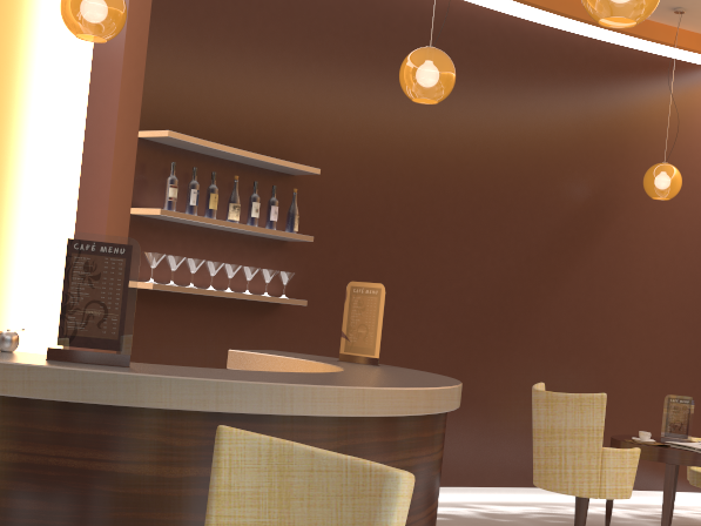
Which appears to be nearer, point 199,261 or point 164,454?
point 164,454

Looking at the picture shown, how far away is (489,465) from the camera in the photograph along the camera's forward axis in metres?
8.11

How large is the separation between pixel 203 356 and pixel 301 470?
4.02 metres

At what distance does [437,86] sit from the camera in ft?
17.7

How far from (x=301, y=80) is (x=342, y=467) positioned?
15.9 ft

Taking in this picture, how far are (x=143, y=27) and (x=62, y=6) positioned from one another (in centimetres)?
131

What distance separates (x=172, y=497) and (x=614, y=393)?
6095 mm

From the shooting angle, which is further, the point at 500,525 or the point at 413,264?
the point at 413,264

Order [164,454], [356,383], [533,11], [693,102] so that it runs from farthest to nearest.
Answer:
[693,102] → [533,11] → [356,383] → [164,454]

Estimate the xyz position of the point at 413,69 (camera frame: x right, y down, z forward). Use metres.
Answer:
(0.33, -0.99, 5.41)

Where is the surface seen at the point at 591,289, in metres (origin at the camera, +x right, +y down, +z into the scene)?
(1.99, 0.22, 8.53)

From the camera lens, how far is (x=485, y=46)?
8.07m

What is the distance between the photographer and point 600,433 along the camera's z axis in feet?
20.9

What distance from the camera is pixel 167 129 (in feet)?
20.7

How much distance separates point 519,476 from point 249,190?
3.29m

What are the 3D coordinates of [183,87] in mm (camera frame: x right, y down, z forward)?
(-998, -1051, 6385)

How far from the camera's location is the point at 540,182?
27.3 ft

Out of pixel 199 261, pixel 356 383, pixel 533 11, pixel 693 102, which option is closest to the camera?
pixel 356 383

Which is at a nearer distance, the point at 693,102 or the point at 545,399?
the point at 545,399

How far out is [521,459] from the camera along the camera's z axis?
8.25m

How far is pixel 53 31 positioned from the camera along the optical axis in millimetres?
6548

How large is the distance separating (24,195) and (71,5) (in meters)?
1.86

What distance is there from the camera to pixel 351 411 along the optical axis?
11.4ft
